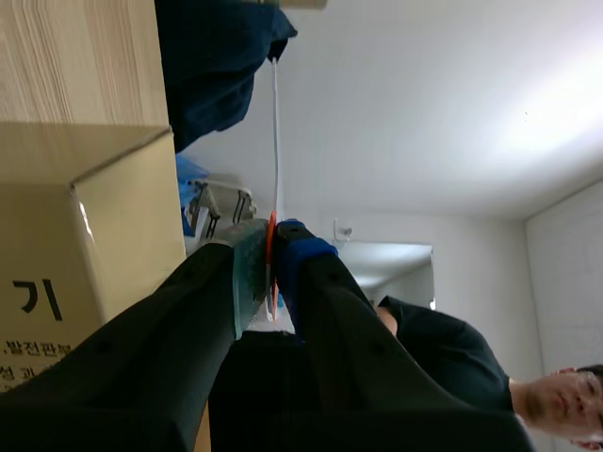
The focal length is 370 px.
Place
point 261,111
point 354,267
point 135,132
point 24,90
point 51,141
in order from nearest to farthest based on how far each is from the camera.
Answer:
1. point 51,141
2. point 135,132
3. point 24,90
4. point 261,111
5. point 354,267

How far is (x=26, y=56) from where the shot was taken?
23.0cm

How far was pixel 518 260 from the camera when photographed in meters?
2.37

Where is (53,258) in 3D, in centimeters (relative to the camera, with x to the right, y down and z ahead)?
(-9.4, 1.3, 13.5)

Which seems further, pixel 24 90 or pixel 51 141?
pixel 24 90

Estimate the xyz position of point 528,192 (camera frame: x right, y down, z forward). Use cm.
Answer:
(122.4, -17.4, 202.5)

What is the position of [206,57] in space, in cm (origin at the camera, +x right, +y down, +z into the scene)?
(-13.1, -21.7, 47.8)

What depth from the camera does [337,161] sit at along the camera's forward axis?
6.056 ft

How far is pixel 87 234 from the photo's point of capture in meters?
0.13

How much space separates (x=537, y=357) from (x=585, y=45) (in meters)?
1.88

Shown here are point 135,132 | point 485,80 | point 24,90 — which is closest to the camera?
point 135,132

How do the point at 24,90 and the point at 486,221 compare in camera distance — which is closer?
the point at 24,90

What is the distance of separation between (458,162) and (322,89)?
822mm

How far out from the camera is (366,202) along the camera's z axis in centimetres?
232.9

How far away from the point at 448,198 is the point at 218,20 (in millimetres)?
1959

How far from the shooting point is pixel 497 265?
2.38m

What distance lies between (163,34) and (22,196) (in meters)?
0.40

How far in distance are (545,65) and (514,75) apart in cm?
9.0

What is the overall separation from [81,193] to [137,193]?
4.1 centimetres

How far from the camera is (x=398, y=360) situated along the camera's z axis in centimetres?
6.4

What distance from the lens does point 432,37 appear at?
1.10 metres

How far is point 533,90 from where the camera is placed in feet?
4.20

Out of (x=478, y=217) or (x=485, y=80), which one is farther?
(x=478, y=217)
